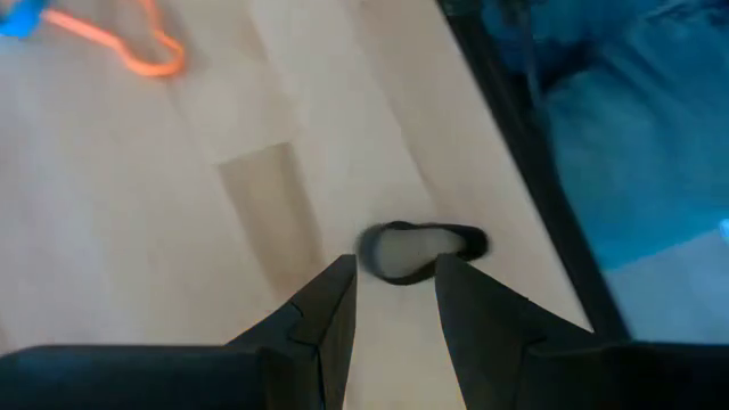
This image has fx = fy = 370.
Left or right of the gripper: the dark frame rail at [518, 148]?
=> Right, I think.
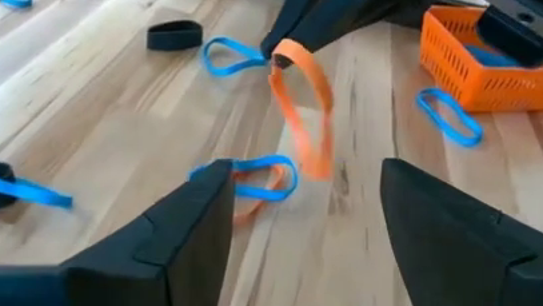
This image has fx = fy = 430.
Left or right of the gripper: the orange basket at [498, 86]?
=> Right, I think.
